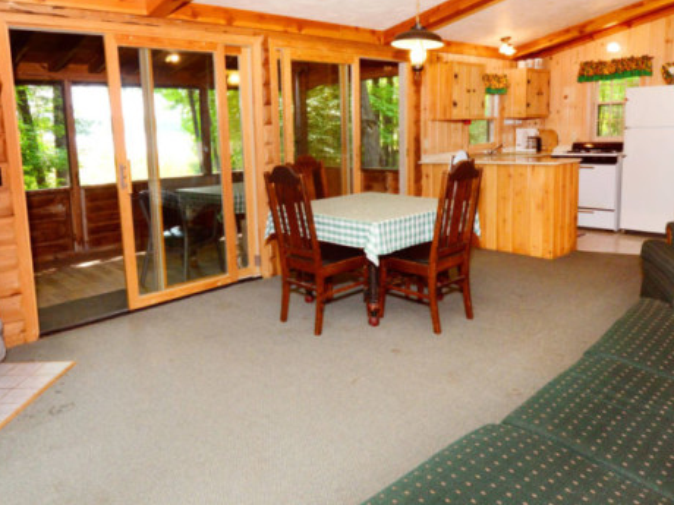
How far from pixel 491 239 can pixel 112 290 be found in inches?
146

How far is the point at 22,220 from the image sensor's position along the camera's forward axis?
3.37 metres

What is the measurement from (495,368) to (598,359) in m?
0.96

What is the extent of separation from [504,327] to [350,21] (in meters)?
3.18

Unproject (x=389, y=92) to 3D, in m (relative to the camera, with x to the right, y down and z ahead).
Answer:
(0.59, -1.84, 5.89)

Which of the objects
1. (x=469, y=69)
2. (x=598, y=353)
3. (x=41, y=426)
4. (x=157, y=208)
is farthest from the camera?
(x=469, y=69)

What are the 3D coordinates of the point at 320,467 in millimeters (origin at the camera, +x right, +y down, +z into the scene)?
(-67, 836, 2158)

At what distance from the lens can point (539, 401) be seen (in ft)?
5.61

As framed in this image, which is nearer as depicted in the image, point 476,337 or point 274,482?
point 274,482

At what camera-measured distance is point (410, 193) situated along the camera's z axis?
20.0 ft

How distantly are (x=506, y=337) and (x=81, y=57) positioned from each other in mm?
4978

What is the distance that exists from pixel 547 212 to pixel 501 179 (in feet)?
1.84

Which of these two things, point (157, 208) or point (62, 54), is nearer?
point (157, 208)

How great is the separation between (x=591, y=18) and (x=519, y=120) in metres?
1.66

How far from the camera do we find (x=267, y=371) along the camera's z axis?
2.99m

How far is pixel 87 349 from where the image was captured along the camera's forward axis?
3.34m

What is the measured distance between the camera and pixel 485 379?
280 cm

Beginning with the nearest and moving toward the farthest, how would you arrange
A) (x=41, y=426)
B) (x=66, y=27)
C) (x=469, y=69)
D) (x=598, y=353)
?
(x=598, y=353) < (x=41, y=426) < (x=66, y=27) < (x=469, y=69)

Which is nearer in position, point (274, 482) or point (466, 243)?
point (274, 482)

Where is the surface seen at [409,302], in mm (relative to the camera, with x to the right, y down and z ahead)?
(546, 360, 4031)

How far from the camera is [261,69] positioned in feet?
14.4

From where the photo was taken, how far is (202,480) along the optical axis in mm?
2100

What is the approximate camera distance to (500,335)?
11.0 ft
